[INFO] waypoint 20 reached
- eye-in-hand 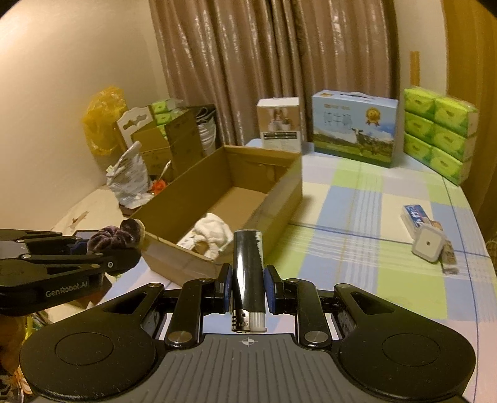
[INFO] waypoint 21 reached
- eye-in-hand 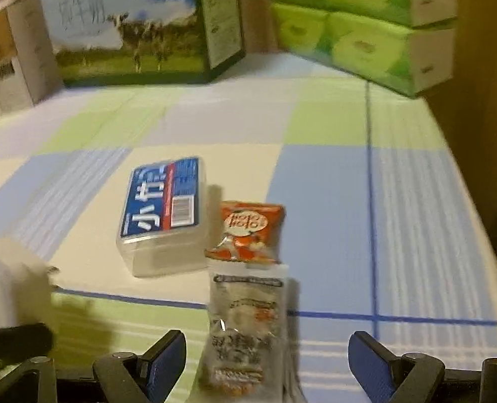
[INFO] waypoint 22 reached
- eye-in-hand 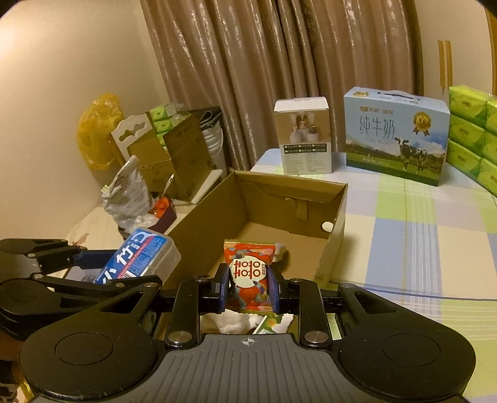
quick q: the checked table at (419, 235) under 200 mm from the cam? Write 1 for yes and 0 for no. 0
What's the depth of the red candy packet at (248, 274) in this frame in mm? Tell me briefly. Close to 133 mm.
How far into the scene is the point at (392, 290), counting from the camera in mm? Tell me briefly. Approximately 308 mm.
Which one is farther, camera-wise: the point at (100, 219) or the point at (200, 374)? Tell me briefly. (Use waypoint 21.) The point at (100, 219) sits farther back.
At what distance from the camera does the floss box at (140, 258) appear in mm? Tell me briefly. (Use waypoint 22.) The depth is 192 mm.
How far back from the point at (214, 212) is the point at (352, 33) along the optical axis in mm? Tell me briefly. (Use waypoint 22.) The point at (352, 33) is 482 mm farther back.
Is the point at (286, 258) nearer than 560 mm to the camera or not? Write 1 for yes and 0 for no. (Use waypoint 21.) 1
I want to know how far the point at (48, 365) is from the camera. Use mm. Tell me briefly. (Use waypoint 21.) About 78 mm from the camera.
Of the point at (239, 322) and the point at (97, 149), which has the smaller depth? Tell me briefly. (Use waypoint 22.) Should be the point at (239, 322).
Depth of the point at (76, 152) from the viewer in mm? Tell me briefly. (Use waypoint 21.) Its depth is about 374 mm.
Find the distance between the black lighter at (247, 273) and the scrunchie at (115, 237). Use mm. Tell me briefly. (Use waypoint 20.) I get 129 mm.
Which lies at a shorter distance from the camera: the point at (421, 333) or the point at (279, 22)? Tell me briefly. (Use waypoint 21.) Looks like the point at (421, 333).
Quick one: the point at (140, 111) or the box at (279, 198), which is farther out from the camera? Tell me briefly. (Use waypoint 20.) My answer is the point at (140, 111).
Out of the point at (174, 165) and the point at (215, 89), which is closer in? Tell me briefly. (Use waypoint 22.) I'd say the point at (174, 165).
